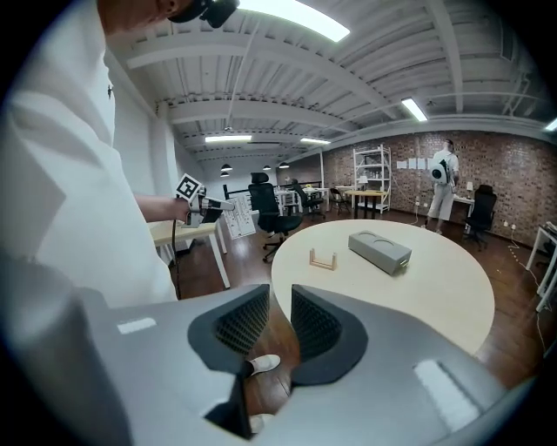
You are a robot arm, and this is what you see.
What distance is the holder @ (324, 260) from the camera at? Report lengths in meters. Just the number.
0.48
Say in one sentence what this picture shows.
A wide-angle view from a gripper shows a round pale table with a grey box and a small wooden rack-like object on it, in a large room with people, desks and office chairs.
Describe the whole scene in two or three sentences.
A gripper with dark ridged fingers points toward a round, pale table that holds a grey box and a small wooden object. A person in white stands close by on the left holding a device with a black-and-white square marker, and another person carrying a backpack stands near the brick wall on the right. The room has a dark wooden floor, a white beamed ceiling with bright lights, black office chairs, desks and a white shelving unit.
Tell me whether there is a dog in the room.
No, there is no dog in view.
